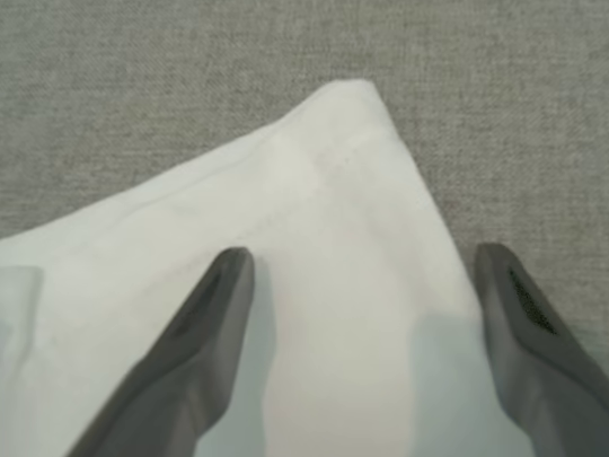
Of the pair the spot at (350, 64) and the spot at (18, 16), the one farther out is the spot at (18, 16).
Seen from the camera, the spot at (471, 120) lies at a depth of 5 in.
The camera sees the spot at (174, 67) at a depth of 5 in.
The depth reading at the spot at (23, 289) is 5 in.
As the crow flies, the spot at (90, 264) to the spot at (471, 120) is 3 in.
